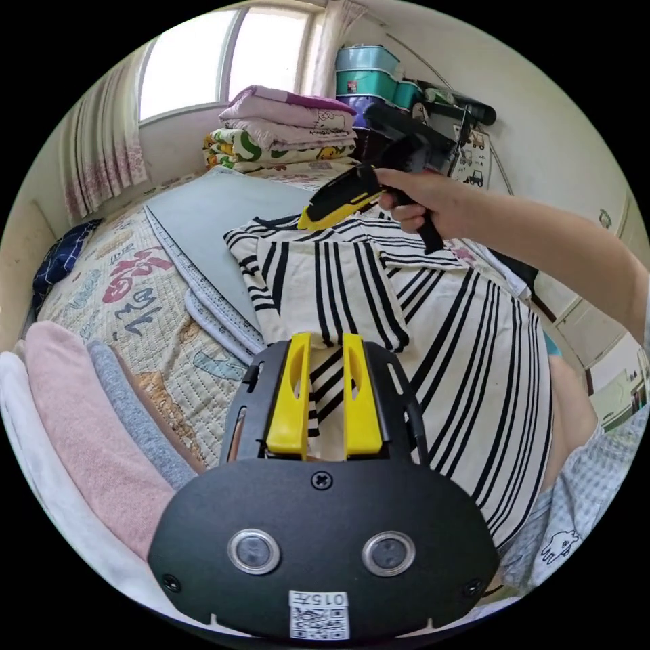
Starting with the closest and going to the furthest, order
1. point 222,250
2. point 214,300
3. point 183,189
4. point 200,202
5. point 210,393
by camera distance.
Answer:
1. point 210,393
2. point 214,300
3. point 222,250
4. point 200,202
5. point 183,189

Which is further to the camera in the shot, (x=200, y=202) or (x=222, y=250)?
(x=200, y=202)

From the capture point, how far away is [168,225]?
1.247 ft

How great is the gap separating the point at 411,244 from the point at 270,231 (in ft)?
1.029

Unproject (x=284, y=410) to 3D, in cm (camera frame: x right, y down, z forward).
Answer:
(-1.7, 3.3, 7.3)

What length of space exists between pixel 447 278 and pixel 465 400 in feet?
0.828

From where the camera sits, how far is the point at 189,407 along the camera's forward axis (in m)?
0.182

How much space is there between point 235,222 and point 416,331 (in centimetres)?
45.2

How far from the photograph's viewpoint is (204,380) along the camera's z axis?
0.667ft

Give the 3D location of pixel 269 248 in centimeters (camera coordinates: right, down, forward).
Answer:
(-9.4, -13.5, 28.7)

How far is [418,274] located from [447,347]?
153 mm

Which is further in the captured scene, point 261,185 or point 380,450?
point 261,185

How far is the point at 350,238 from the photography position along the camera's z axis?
14.64 inches

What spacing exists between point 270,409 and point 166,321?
290mm

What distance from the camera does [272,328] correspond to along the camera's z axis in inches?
8.69

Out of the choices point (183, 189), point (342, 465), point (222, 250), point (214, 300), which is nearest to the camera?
point (342, 465)

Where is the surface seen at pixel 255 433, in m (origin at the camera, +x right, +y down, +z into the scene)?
(-0.027, 0.039, 0.063)

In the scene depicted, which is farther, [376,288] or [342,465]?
[376,288]

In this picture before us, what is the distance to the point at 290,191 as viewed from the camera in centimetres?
53.9

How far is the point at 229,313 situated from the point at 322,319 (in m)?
0.131

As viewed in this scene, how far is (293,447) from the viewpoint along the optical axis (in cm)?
6.0

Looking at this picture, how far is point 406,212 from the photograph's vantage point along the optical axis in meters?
0.178

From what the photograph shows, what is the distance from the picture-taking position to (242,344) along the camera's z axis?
0.751 ft
